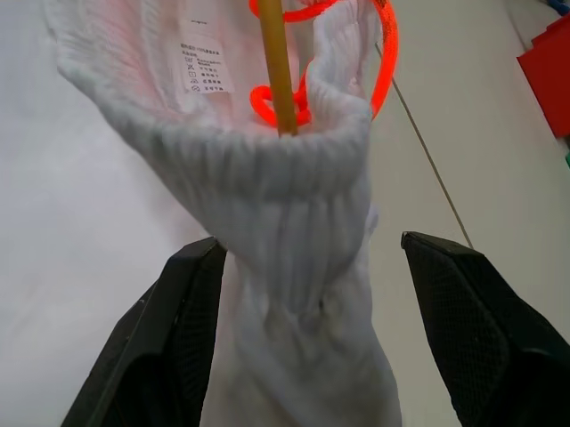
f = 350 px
- Length of the straight line joining the surface at (343, 314) and the surface at (222, 70) in m?
- about 0.103 meters
- Which of the surface at (222, 70) and the surface at (343, 314) is at the greater distance from the camera?
- the surface at (222, 70)
- Which one is less deep in the scene, the surface at (525, 309) or the surface at (421, 269)?
- the surface at (525, 309)
- Need the camera-distance difference: the surface at (427, 181) minus the surface at (435, 332). Answer in m.
- about 0.171 meters
- From this vantage point, how far off is the surface at (192, 181) in m?
- about 0.065 meters
- Measure how far the surface at (435, 332) and the surface at (525, 309) are from each other. Answer in m.
- about 0.024 meters
